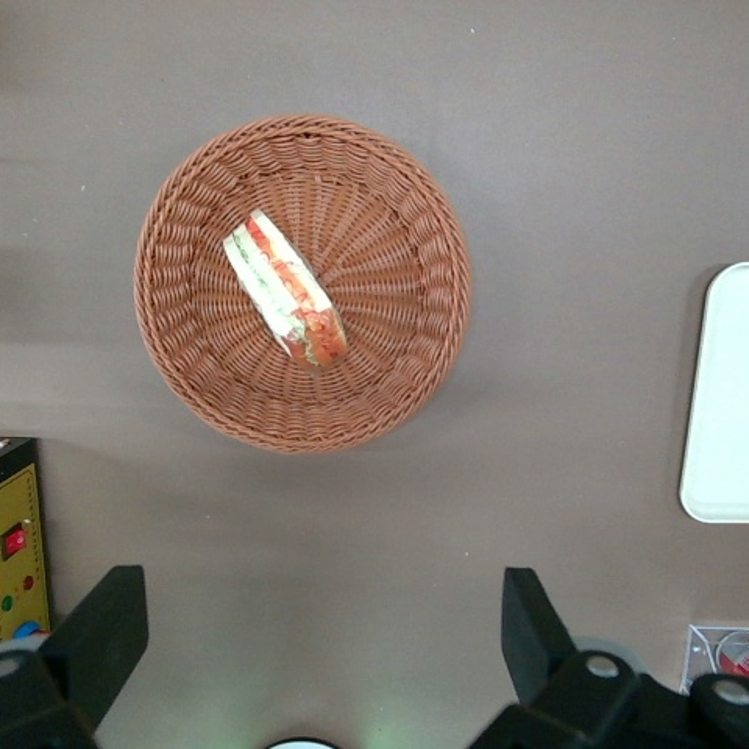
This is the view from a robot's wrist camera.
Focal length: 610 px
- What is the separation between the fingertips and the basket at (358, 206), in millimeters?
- 444 mm
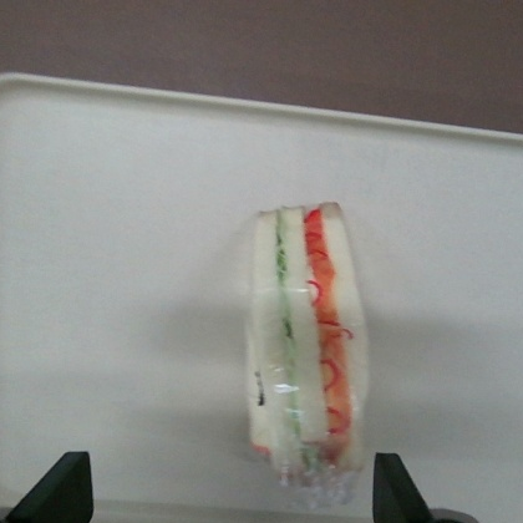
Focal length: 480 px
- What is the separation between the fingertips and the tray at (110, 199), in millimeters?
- 175 mm
